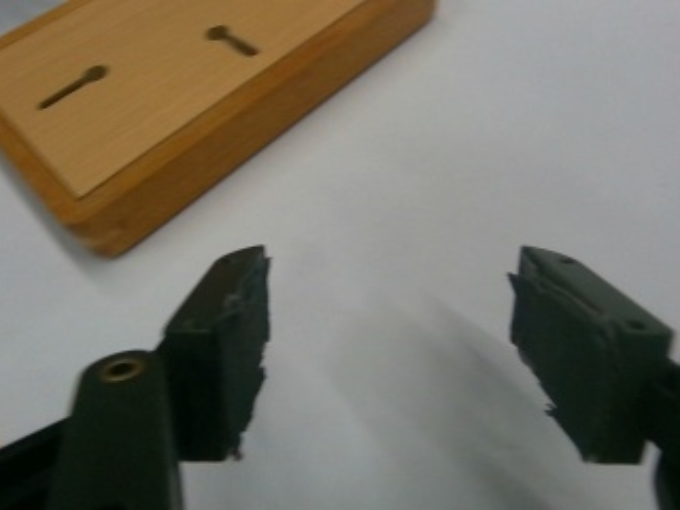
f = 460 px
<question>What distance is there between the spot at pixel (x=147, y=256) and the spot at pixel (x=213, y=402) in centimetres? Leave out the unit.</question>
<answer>9.7</answer>
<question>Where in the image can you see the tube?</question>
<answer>No tube in this image</answer>
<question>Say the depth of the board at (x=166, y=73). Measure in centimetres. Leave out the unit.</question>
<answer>16.6</answer>
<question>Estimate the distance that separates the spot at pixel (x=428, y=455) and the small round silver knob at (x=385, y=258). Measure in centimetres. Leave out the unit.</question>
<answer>Not in the image</answer>
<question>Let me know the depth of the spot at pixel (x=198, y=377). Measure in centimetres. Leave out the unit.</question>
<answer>6.8</answer>
